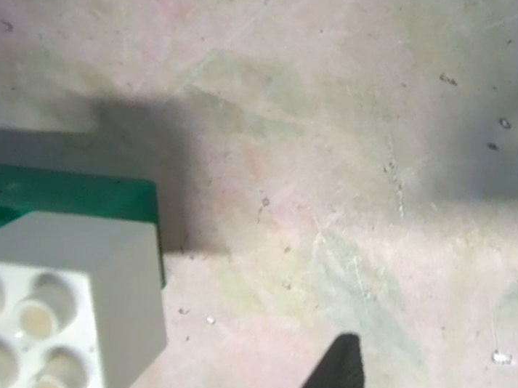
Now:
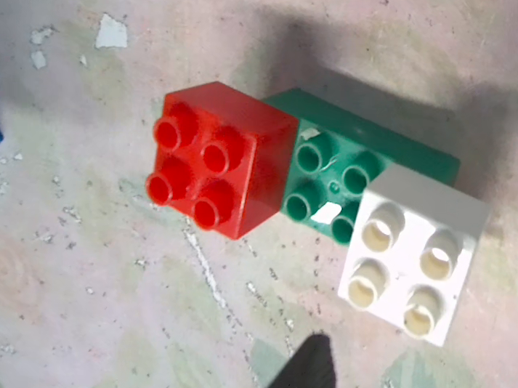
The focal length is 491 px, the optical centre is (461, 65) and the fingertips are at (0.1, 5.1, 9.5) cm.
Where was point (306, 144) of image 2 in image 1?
out of view
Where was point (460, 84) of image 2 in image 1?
[121, 95]
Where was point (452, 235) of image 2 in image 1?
[56, 278]
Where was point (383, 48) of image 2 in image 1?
[27, 81]
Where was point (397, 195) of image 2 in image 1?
out of view
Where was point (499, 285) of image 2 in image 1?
[246, 305]
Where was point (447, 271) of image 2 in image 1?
[55, 323]
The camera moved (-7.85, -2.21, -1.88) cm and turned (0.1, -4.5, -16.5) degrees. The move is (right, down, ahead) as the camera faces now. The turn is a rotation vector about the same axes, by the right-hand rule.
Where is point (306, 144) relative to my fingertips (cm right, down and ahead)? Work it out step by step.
Same point in image 1: out of view, so can't triangulate
Depth ~ 14.7 cm
Right of the camera ~ -4.6 cm
Down from the camera ~ 2.2 cm
From the fingertips = (right, down, depth) - fingertips = (-4.6, 2.2, 14.7) - (0.1, 5.1, 9.5) = (-4.7, -2.9, 5.2) cm
Is that point where the fingertips would close? no
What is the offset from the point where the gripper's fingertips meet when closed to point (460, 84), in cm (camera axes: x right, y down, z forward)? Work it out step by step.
Same point in image 1: (121, 95)
Lens distortion: small
Without the rotation = (121, 95) rotated by (-0.1, 4.5, 16.5) degrees = (180, 7)
Disparity in x = 180 - 460 = -280 px
Pixels from centre = 180 - 461 = -281 px
Depth = (focal length * move right - pixels from centre * move ahead) / disparity = (491 * (-7.85) - (-281) * (-1.88)) / (-280) = (-3854.35 - 528.28) / (-280) = -4382.63 / (-280) = 15.7 cm
Right of the camera = (x - centre x) * depth / focal length = (460 - 461) * 15.7 / 491 = 0.0 cm
Down from the camera = (y - centre y) * depth / focal length = (84 - 65) * 15.7 / 491 = 0.6 cm
From the fingertips = (right, down, depth) - fingertips = (0.0, 0.6, 15.7) - (0.1, 5.1, 9.5) = (-0.1, -4.5, 6.2) cm
Is that point where the fingertips would close? no
